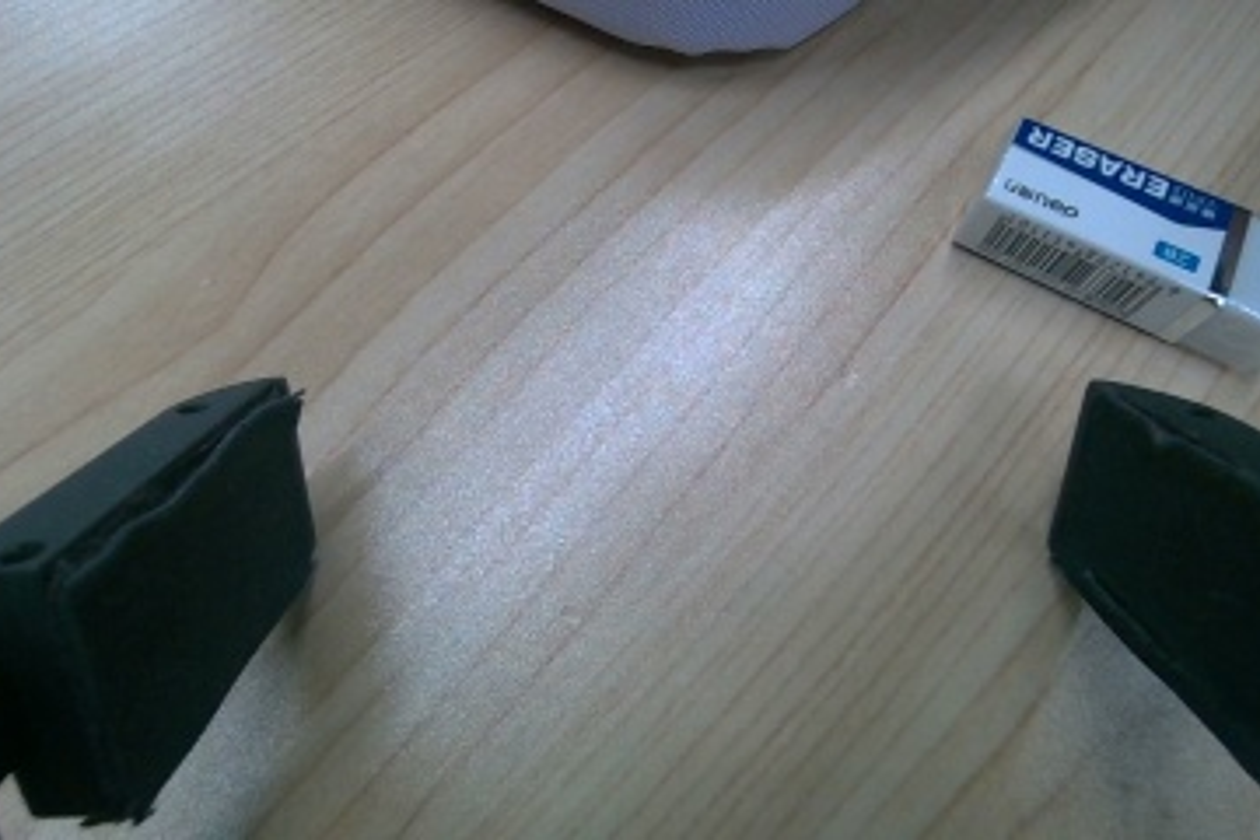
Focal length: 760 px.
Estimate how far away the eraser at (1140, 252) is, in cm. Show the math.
Real size ≈ 2.0 cm
Edges: (1112, 315), (1173, 181)
Apparent size = √((1173 − 1112)² + (315 − 181)²) = 147 px
Depth = focal length × real size / apparent size = 760 × 2.0 / 147 = 10.3 cm
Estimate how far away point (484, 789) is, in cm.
8.5
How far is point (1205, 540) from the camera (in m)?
0.064
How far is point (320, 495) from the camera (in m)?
0.098
